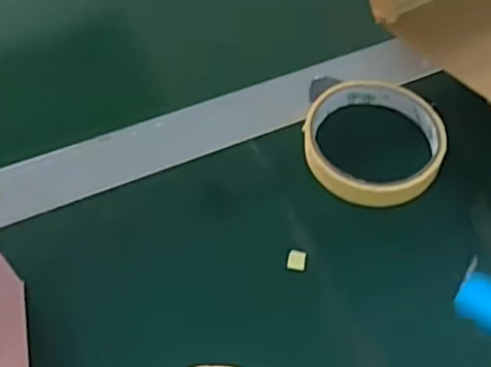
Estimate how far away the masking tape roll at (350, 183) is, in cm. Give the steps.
Endpoints: (303, 144), (447, 144)
Real size ≈ 8.9 cm
Apparent size = 447 - 303 = 144 px
Focal length ≈ 630 px
Depth = focal length · real size / apparent size = 630 · 8.9 / 144 = 38.9 cm
